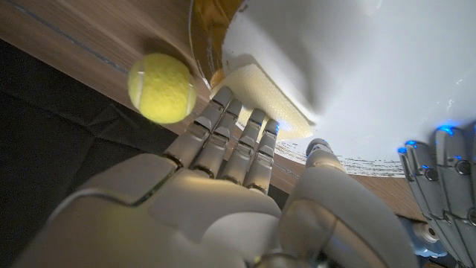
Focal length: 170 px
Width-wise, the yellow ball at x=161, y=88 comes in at 5.7 cm.
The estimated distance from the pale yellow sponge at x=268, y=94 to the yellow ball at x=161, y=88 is 9.0 cm.
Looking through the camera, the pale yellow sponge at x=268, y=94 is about 12.9 cm away.
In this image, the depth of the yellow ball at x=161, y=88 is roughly 14.0 cm.
